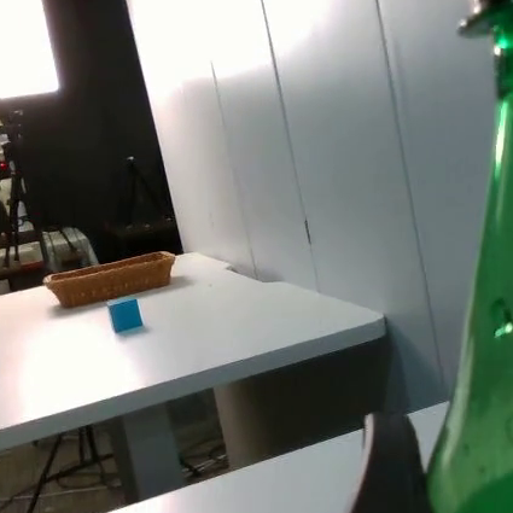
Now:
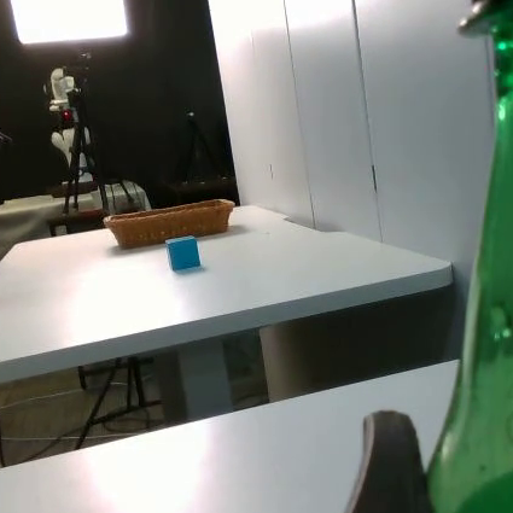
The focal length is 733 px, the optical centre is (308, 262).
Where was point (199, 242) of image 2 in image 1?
[142, 299]
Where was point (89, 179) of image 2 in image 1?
[30, 228]
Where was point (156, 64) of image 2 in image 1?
[92, 110]
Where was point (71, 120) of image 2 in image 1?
[8, 170]
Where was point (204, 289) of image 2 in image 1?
[151, 351]
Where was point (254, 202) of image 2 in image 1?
[196, 249]
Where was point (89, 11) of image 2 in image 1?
[21, 69]
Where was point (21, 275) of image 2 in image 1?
out of view
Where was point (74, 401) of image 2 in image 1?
[25, 457]
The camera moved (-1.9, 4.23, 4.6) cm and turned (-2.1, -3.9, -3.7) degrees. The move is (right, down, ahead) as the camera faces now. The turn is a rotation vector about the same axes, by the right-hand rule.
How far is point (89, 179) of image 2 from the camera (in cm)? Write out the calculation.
In image 1: (30, 228)
Lens distortion: small
With the camera's turn undone = (30, 228) rotated by (2.1, 3.9, 3.7) degrees = (89, 186)
Shift in y = 186 - 179 = 7 px, too small to triangulate
Depth ~ 433.3 cm
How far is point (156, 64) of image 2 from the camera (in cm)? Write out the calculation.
In image 1: (92, 110)
Lens distortion: small
With the camera's turn undone = (92, 110) rotated by (2.1, 3.9, 3.7) degrees = (155, 73)
Shift in y = 73 - 64 = 9 px, too small to triangulate
Depth ~ 442.2 cm
